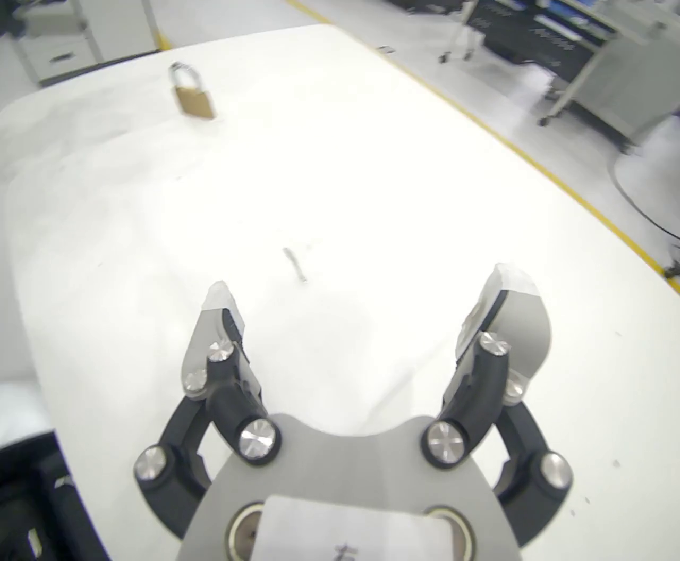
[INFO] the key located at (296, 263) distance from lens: 23.7 centimeters.
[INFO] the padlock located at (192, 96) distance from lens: 30.9 centimeters.
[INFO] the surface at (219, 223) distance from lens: 24.9 centimeters.
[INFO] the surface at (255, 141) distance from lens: 31.5 centimeters.
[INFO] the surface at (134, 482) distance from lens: 15.5 centimeters.
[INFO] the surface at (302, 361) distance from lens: 20.0 centimeters.
